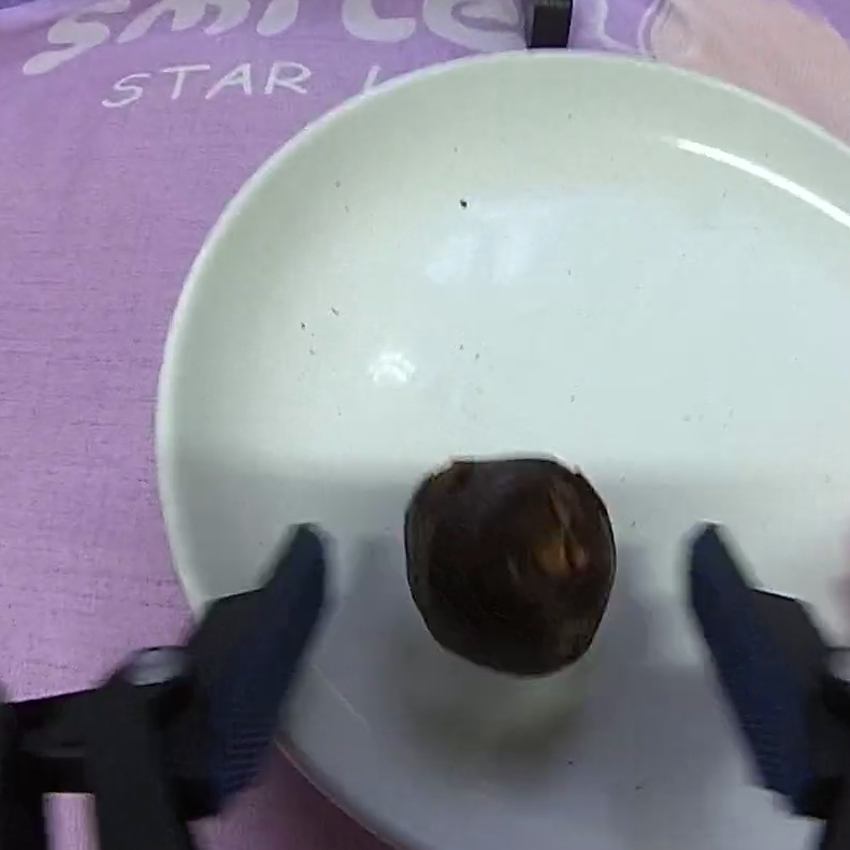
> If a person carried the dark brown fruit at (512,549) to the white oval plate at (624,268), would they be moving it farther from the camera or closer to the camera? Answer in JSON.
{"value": "farther"}
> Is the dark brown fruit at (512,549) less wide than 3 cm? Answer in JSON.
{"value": false}
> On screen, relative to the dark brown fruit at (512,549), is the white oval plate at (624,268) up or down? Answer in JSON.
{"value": "up"}
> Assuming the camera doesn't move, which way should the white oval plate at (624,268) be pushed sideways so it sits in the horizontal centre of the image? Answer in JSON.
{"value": "left"}
